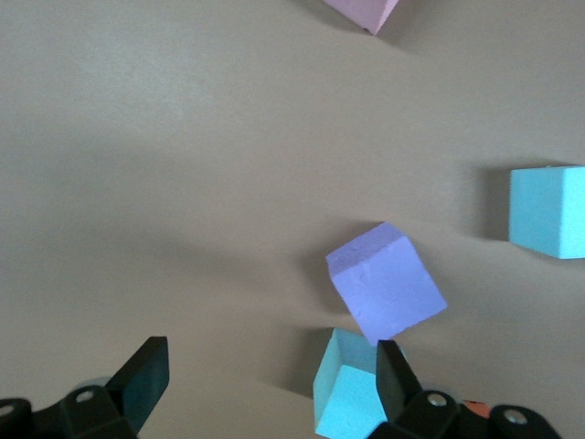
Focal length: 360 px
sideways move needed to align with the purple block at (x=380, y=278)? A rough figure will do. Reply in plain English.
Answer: 0.07 metres to the right to line up with the purple block at (x=380, y=278).
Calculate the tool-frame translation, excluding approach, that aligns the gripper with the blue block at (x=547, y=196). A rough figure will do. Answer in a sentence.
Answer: In the gripper's frame, pointing the fingers straight at the blue block at (x=547, y=196) calls for a shift of 0.18 metres to the right and 0.07 metres up.
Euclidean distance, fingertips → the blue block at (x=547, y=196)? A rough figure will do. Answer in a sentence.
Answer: It measures 0.21 metres.
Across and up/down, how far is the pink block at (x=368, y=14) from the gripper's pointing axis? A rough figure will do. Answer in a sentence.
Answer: The alignment correction needed for the pink block at (x=368, y=14) in the gripper's frame is 0.06 metres to the right and 0.20 metres up.
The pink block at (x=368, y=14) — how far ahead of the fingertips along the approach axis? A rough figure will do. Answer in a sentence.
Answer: The pink block at (x=368, y=14) is 0.10 metres ahead.
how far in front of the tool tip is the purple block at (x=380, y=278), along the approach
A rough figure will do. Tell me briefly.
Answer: Around 0.08 metres to go.
